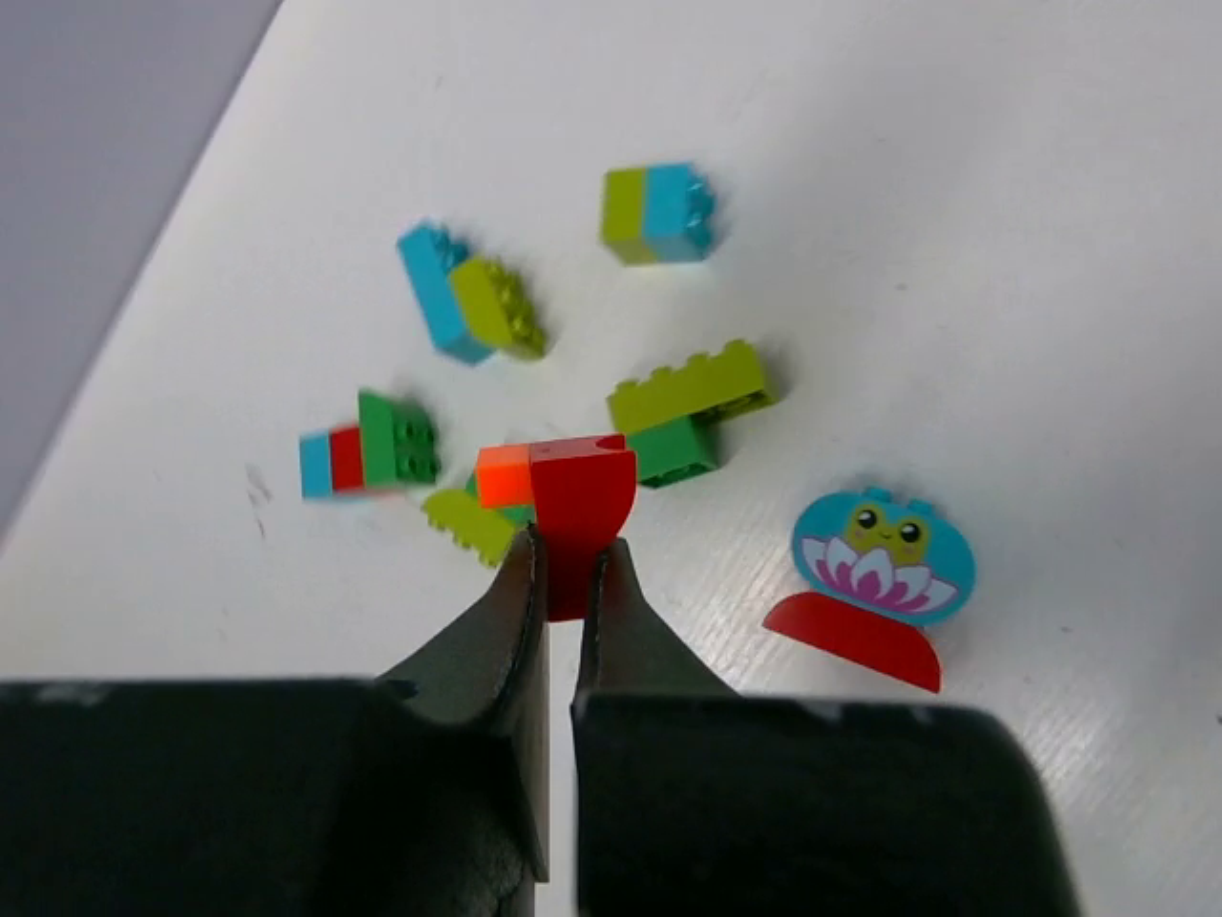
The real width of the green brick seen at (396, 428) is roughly 0.04 metres.
